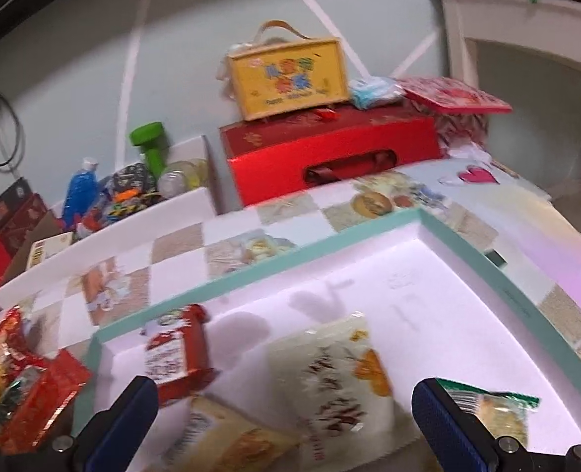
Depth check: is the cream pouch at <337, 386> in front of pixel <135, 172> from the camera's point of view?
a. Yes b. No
a
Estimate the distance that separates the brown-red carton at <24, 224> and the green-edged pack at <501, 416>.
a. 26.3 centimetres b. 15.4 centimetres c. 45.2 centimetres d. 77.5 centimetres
d
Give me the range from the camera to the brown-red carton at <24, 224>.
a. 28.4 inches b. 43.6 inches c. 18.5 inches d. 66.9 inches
c
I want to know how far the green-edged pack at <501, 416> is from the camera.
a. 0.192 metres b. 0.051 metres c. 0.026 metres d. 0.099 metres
d
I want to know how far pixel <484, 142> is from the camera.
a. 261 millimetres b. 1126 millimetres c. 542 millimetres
c
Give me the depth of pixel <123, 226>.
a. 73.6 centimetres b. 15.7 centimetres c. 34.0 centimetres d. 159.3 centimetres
c
